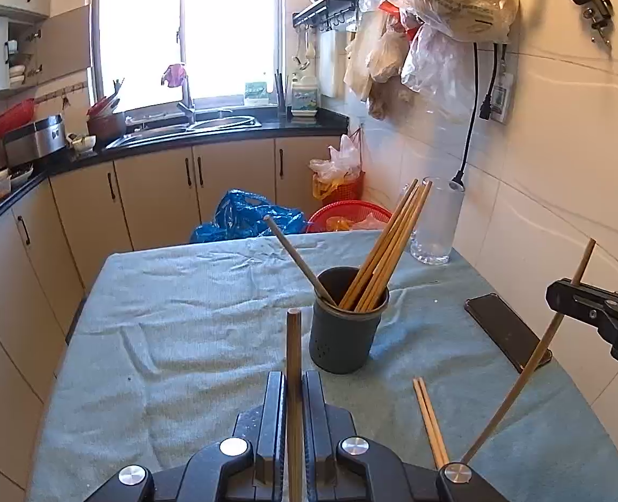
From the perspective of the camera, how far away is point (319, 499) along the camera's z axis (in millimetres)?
55

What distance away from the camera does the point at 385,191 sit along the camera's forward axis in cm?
120.8

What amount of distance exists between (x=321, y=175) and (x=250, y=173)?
0.35 m

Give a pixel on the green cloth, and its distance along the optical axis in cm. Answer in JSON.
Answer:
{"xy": [167, 324], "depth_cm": 42.6}

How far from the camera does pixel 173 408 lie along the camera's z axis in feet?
1.02

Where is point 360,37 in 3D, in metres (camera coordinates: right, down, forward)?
(0.202, -0.826, 1.063)

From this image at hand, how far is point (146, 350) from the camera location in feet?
1.24

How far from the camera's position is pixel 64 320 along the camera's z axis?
1226 mm

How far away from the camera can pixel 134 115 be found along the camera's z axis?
1718 mm

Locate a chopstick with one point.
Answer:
(294, 345)

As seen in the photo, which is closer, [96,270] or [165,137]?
[165,137]

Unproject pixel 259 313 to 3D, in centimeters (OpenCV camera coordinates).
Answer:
(-7.0, 8.8, 45.6)

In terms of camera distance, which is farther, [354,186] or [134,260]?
[354,186]

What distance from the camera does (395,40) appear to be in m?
0.83

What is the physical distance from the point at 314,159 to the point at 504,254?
1.05m

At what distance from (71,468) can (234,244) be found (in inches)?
18.85

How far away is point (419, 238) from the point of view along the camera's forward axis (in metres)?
0.60

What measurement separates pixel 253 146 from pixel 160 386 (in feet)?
4.15
